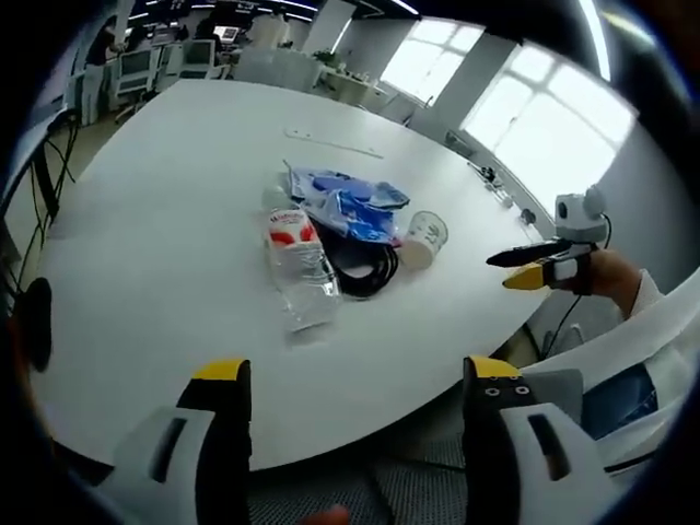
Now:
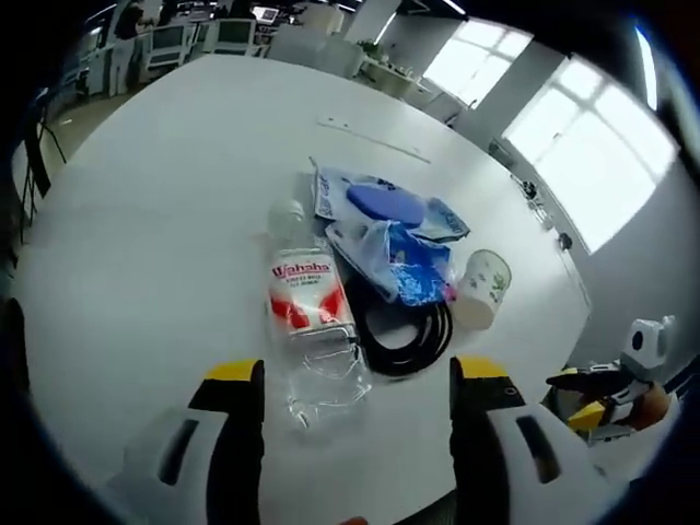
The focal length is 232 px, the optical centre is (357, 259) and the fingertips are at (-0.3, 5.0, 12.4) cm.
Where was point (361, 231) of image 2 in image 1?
[322, 202]
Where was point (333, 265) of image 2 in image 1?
[307, 217]
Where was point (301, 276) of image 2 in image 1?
[288, 219]
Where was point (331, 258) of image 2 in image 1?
[306, 214]
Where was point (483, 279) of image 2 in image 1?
[420, 229]
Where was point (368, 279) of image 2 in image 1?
[329, 226]
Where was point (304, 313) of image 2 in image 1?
[293, 238]
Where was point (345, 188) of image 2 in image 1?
[311, 180]
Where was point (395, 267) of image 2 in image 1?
[348, 220]
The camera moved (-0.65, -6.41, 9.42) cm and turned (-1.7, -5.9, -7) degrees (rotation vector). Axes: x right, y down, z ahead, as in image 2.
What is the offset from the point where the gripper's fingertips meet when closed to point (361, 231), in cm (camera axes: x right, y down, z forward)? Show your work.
Same point in image 1: (322, 202)
Lens distortion: small
Without the rotation = (322, 202) rotated by (1.7, 5.9, 7) degrees = (353, 193)
Shift in y = 193 - 231 = -38 px
Pixels from centre = 193 - 259 = -66 px
Depth = (focal length · move down - pixels from centre · move ahead) / shift = (232 · (-6.41) - (-66) · 9.42) / (-38) = (-1487.12 - (-621.72)) / (-38) = -865.4 / (-38) = 22.8 cm
Right of the camera = (x - centre x) · depth / focal length = (361 - 357) · 22.8 / 232 = 0.4 cm
Down from the camera = (y - centre y) · depth / focal length = (231 - 259) · 22.8 / 232 = -2.8 cm
Offset = (right, down, depth) - fingertips = (0.4, -2.8, 22.8) - (-0.3, 5.0, 12.4) = (0.7, -7.8, 10.4) cm
Would the fingertips close on that exact spot? no
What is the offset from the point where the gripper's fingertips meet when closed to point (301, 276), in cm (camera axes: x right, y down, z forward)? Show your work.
Same point in image 1: (288, 219)
Lens distortion: small
Without the rotation = (288, 219) rotated by (1.7, 5.9, 7) degrees = (319, 206)
Shift in y = 206 - 276 = -70 px
Pixels from centre = 206 - 259 = -53 px
Depth = (focal length · move down - pixels from centre · move ahead) / shift = (232 · (-6.41) - (-53) · 9.42) / (-70) = (-1487.12 - (-499.26)) / (-70) = -987.86 / (-70) = 14.1 cm
Right of the camera = (x - centre x) · depth / focal length = (301 - 357) · 14.1 / 232 = -3.4 cm
Down from the camera = (y - centre y) · depth / focal length = (276 - 259) · 14.1 / 232 = 1.0 cm
Offset = (right, down, depth) - fingertips = (-3.4, 1.0, 14.1) - (-0.3, 5.0, 12.4) = (-3.1, -4.0, 1.7) cm
Would the fingertips close on that exact spot? no
